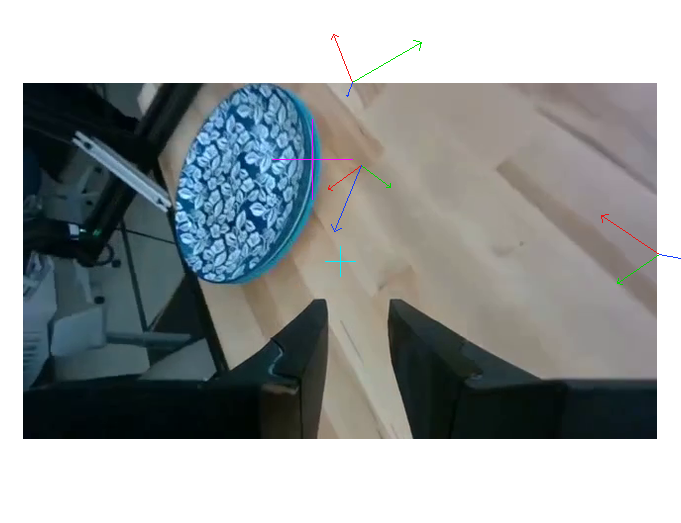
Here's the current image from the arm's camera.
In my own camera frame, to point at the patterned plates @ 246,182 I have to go up.
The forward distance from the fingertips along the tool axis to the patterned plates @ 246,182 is 249 mm.
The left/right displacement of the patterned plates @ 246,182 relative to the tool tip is 108 mm left.
